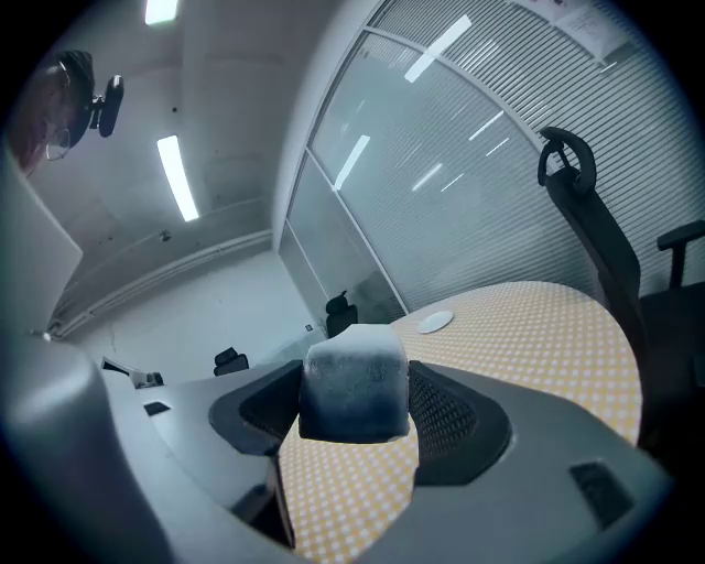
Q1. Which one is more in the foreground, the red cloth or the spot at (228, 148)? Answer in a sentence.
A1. I can't spot any red cloth.

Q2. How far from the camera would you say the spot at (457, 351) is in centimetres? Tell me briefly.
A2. Estimated at 36 centimetres.

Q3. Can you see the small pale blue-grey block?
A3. Yes

